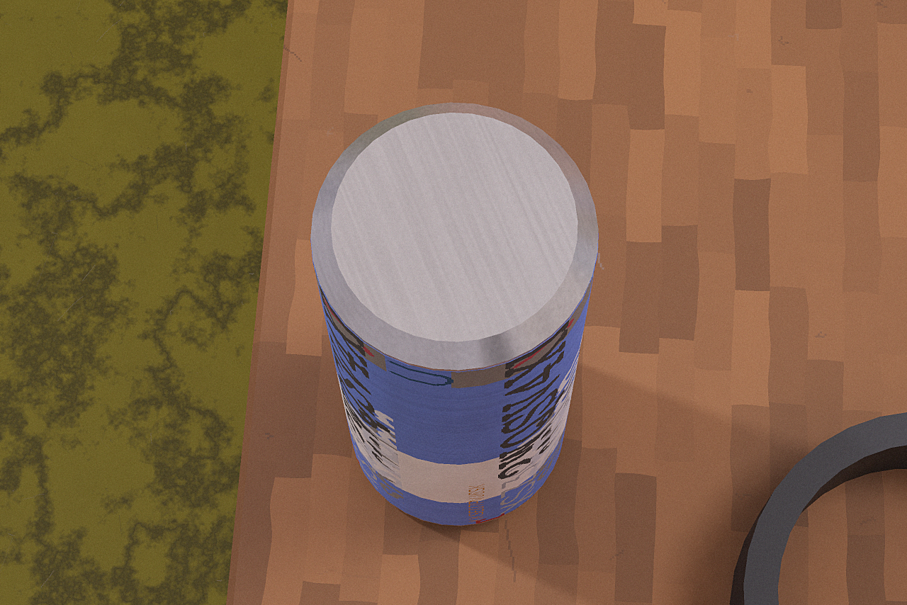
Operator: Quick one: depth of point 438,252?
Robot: The estimated depth of point 438,252 from the camera is 338mm.
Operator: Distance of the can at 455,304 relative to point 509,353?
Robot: The direct distance between point 509,353 and the can at 455,304 works out to 13mm.
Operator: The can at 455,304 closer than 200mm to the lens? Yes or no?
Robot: No
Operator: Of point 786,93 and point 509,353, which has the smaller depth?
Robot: Checking point 786,93 against point 509,353, the one with less depth is point 509,353.
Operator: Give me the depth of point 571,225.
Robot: The range from the camera to point 571,225 is 339mm.
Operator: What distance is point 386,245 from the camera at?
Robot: Point 386,245 appears at a camera distance of 338mm.
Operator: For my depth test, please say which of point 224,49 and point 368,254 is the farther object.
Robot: Comparing point 224,49 with point 368,254, the object at greater depth is point 224,49.
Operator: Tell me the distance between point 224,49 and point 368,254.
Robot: In the real scene, point 224,49 and point 368,254 are separated by 992mm, point to point.
